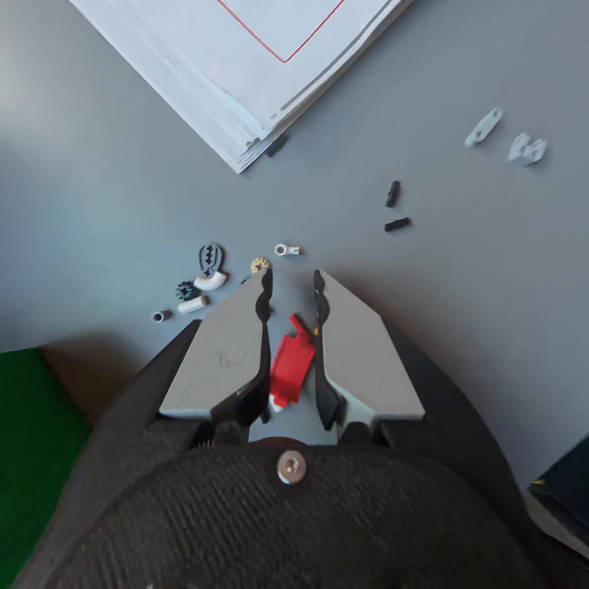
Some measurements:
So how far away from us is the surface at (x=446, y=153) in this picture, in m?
0.167 meters
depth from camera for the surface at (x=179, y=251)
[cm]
16.8 centimeters
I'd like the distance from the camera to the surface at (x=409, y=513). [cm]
4.4 centimeters
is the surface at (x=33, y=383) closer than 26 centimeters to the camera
yes
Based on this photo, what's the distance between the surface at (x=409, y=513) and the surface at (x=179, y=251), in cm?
17.3 centimeters
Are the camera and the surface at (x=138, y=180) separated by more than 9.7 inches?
no
